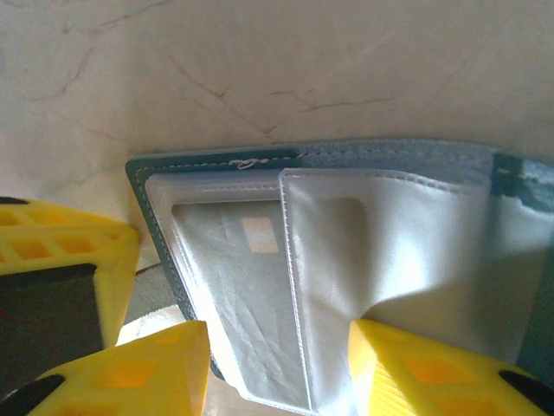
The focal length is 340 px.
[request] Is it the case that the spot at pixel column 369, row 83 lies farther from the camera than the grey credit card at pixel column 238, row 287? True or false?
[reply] False
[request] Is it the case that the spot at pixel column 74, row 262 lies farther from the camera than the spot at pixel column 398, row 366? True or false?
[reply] True
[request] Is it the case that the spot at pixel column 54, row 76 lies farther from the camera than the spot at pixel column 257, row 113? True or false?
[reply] True
